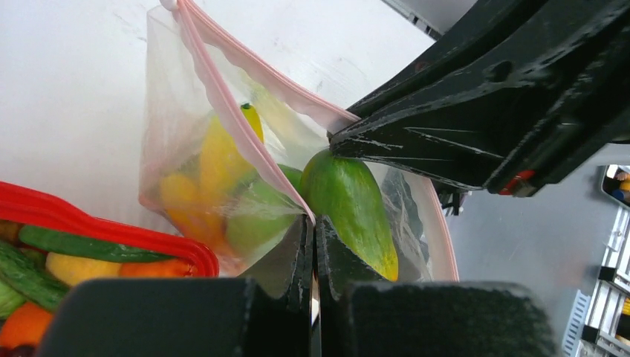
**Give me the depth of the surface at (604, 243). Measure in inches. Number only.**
26.2

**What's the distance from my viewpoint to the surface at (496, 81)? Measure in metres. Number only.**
0.117

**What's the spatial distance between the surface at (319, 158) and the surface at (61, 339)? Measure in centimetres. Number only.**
13.9

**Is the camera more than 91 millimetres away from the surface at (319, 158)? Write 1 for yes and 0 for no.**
1

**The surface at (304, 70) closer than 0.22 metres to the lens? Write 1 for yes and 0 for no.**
0

